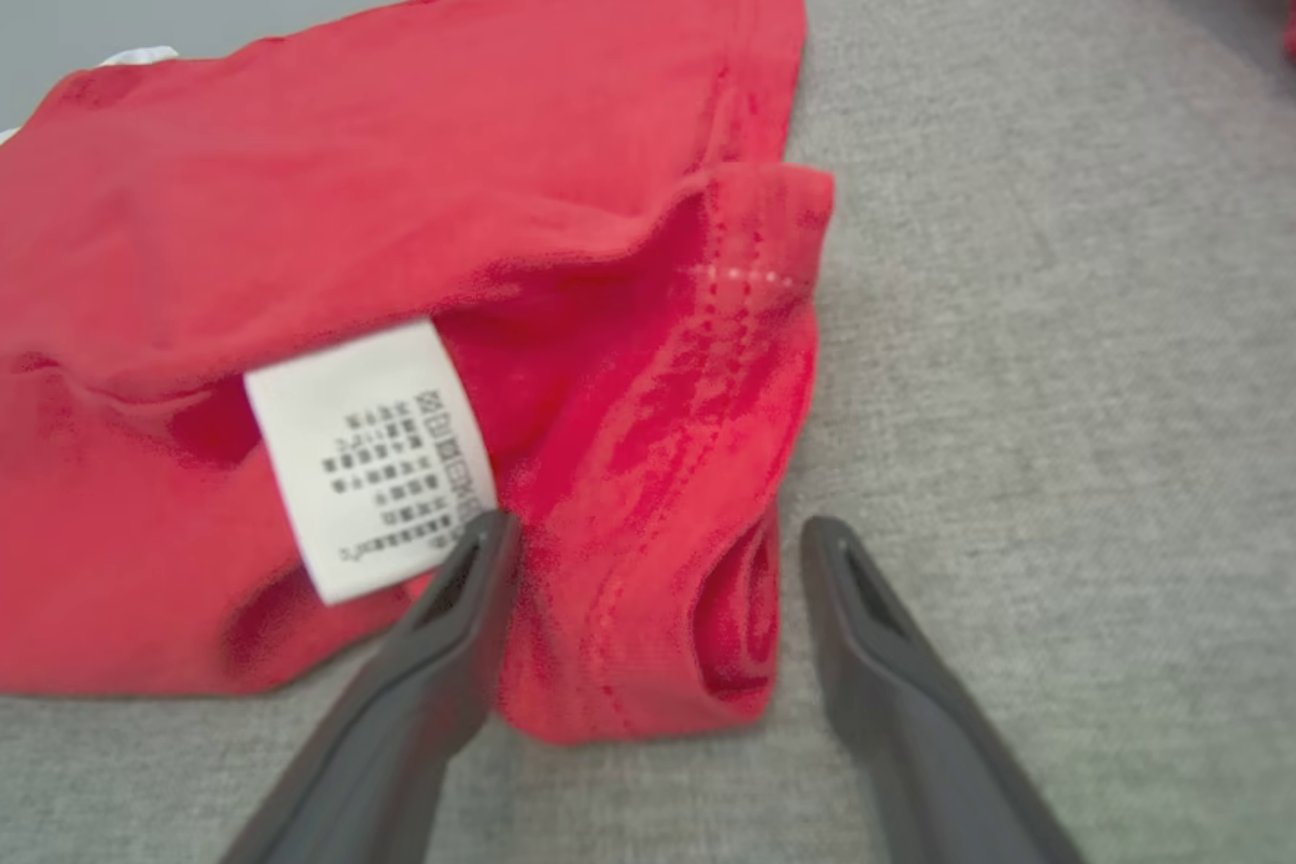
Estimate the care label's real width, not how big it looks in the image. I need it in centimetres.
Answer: 2.7 centimeters
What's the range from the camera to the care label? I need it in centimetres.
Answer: 9.4 centimeters
